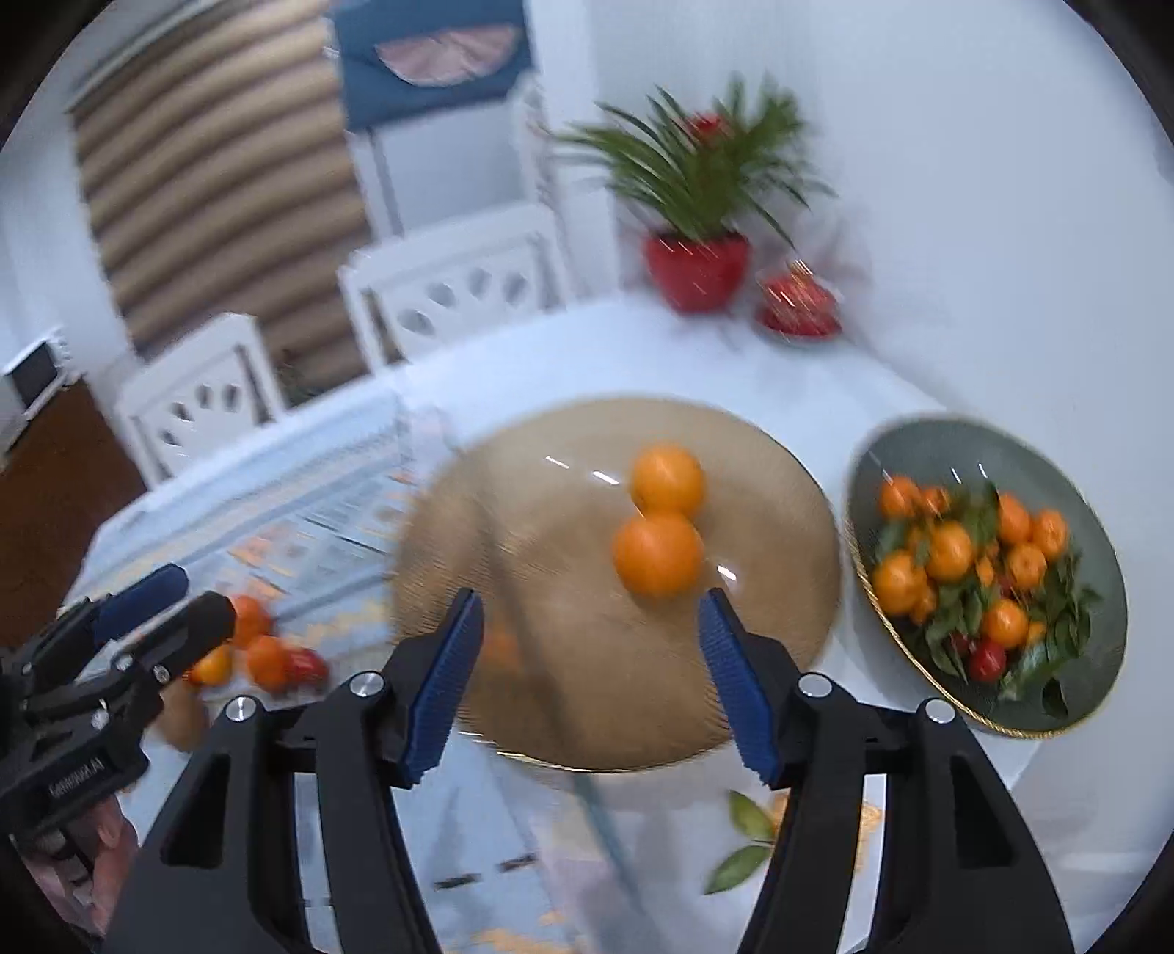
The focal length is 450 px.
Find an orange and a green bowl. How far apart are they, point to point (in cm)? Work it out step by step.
Orange: pixel (658, 551), depth ≈ 26.9 cm
Green bowl: pixel (947, 452), depth ≈ 28.6 cm
Gap across the image ≈ 26.3 cm
Depth gap = 28.6 − 26.9 = 1.7 cm
Total distance = √(gap across the image² + depth gap²) = √(26.3² + 1.7²) = 26.4 cm
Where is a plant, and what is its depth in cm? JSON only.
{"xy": [703, 170], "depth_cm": 44.4}
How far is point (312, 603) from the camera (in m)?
0.310
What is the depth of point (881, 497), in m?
0.283
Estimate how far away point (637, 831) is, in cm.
19.3
